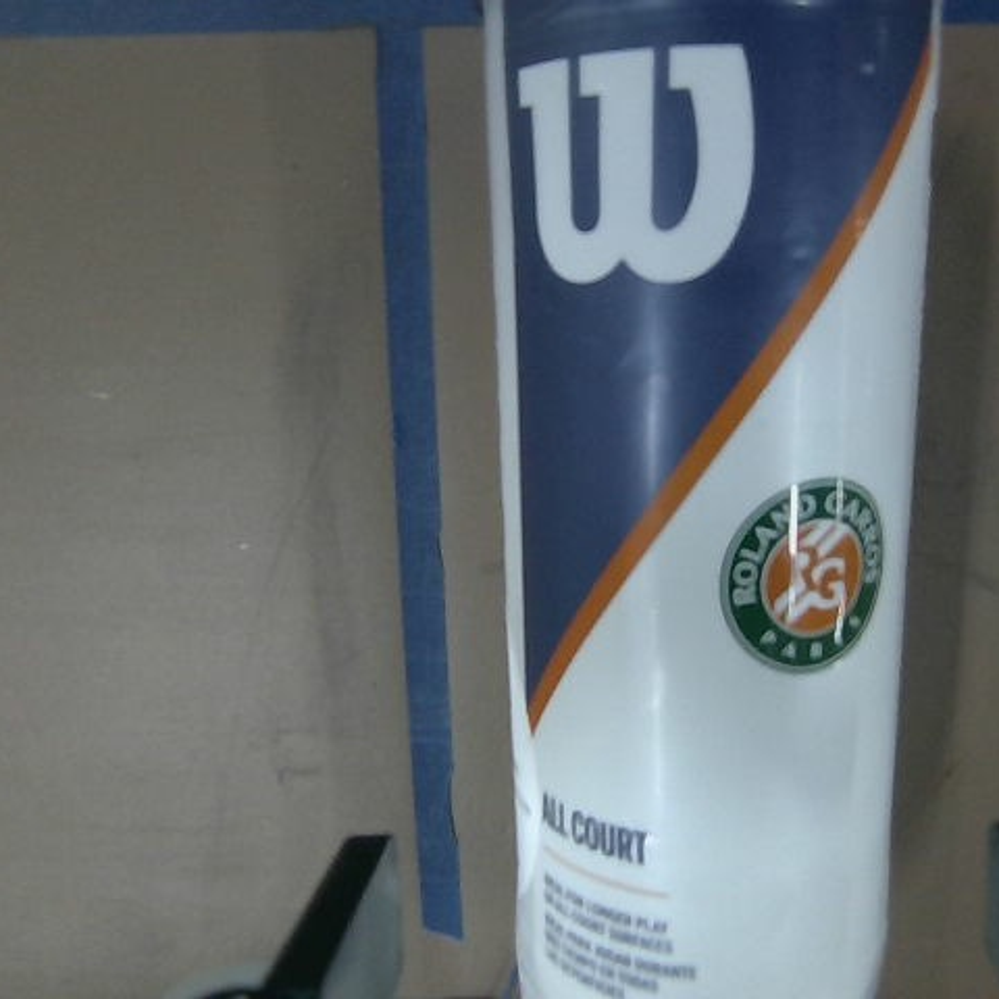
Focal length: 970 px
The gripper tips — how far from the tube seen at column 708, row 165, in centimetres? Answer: around 10.8 centimetres
